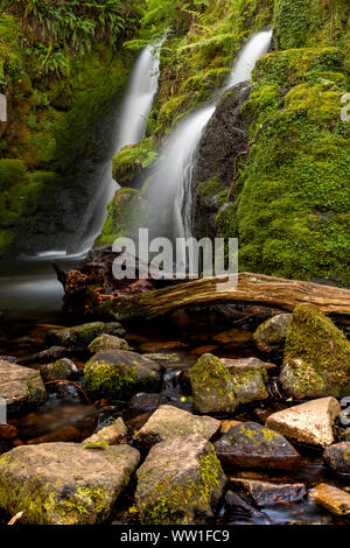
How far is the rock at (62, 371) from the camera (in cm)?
357.0
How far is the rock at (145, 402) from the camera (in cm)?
307.0
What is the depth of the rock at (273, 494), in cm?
196.7
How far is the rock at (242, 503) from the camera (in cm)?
189.3
